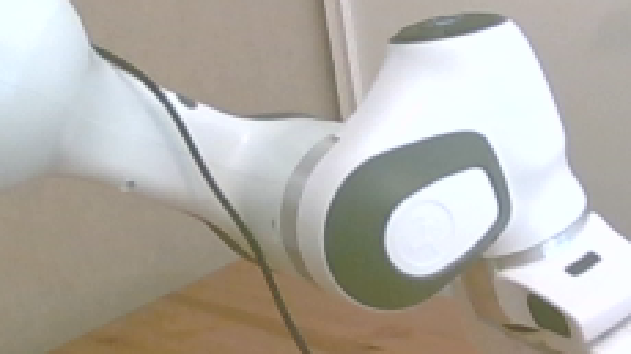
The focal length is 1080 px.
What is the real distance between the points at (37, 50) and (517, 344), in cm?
37.2
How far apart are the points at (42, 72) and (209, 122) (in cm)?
17.6
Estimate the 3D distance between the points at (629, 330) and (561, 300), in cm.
4.1
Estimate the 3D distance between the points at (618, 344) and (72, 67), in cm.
31.6
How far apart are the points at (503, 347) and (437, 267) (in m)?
0.18
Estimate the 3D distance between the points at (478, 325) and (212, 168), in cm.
22.3
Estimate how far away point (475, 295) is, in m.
0.64
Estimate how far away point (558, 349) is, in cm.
64.5
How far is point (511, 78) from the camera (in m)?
0.58
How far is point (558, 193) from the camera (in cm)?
60.8
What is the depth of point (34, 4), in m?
0.44
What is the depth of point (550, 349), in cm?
65.3
